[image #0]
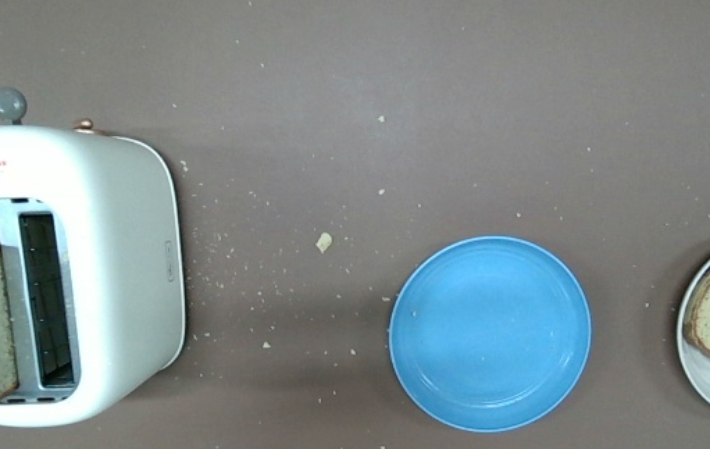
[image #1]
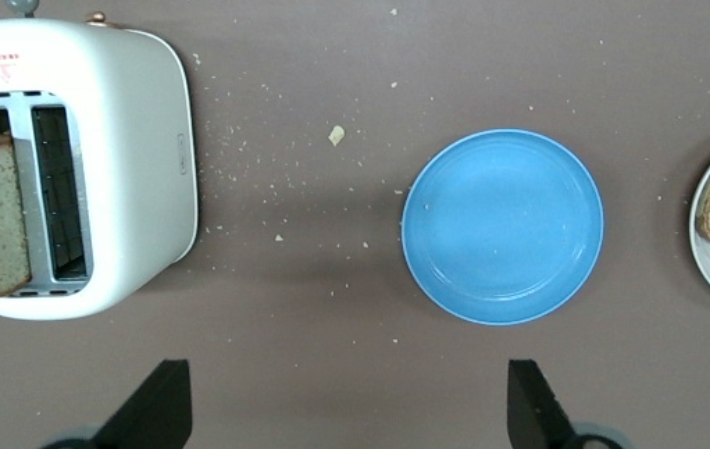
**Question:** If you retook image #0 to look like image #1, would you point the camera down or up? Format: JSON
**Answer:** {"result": "down"}

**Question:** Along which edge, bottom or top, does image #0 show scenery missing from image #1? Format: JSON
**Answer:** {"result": "top"}

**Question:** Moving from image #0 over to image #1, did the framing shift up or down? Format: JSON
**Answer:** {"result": "down"}

